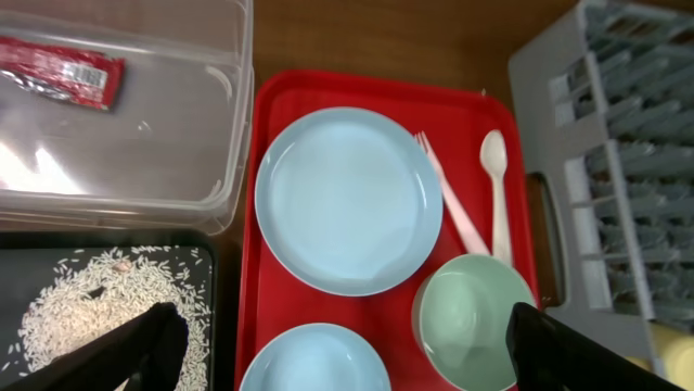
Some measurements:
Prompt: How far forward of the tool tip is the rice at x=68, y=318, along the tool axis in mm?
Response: 135

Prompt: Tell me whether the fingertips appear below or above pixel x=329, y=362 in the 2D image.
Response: above

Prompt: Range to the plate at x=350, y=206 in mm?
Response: 355

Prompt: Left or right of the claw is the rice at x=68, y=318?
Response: left

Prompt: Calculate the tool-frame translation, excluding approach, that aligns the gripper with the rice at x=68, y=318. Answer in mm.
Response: left: 222 and down: 138

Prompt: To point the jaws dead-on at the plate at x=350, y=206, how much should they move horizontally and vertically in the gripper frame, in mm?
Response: right: 3 and down: 93

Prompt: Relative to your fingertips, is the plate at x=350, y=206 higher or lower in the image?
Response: higher

